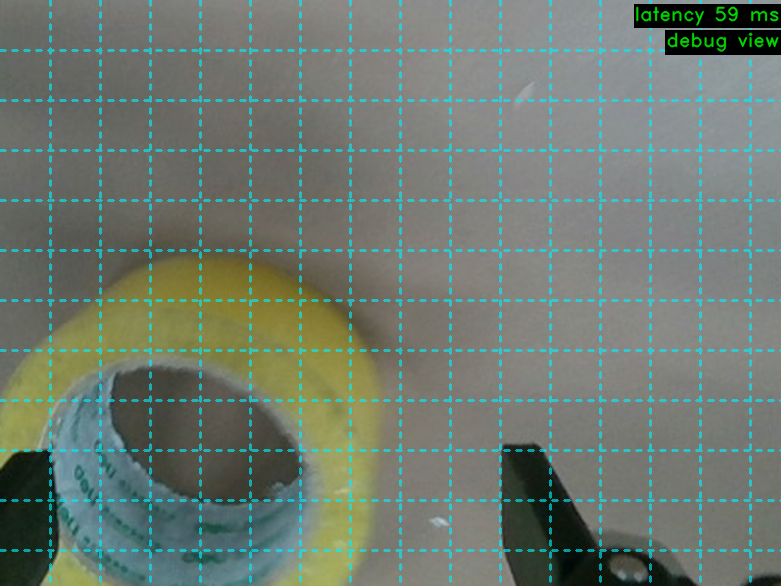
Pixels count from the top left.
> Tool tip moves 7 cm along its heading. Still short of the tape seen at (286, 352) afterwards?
No
